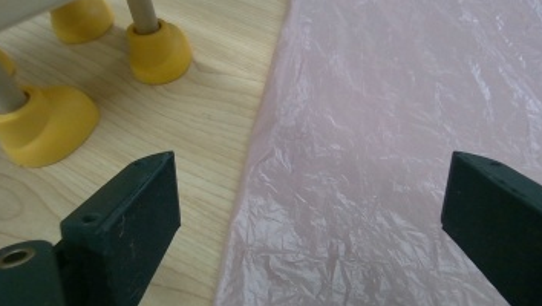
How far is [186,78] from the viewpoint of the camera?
0.207 m

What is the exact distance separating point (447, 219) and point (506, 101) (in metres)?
0.142

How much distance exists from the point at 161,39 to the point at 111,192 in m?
0.136

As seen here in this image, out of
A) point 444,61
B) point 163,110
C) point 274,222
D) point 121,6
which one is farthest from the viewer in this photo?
point 121,6

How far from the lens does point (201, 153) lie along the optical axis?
172 millimetres

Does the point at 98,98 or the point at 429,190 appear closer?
the point at 429,190

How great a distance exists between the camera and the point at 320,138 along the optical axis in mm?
173

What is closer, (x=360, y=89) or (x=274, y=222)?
(x=274, y=222)

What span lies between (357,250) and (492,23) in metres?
0.216

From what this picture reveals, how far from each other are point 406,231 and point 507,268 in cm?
7.1

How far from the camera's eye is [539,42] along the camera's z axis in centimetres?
22.7

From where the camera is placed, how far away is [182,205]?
153mm

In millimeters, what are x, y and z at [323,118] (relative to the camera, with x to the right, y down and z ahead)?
(29, -19, 182)

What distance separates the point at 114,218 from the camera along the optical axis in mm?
67

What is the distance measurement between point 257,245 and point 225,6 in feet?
0.647

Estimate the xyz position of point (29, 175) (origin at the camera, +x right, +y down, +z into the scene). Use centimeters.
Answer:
(-11.9, 1.1, 16.6)

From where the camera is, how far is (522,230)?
2.67 inches

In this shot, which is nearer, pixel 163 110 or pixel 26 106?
pixel 26 106

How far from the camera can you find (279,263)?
5.35 inches

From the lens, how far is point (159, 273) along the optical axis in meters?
0.135

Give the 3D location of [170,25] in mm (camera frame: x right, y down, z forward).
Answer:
(-59, -75, 195)

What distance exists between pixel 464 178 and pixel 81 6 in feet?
0.805

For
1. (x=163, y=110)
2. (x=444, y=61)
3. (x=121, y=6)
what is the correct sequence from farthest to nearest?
1. (x=121, y=6)
2. (x=444, y=61)
3. (x=163, y=110)
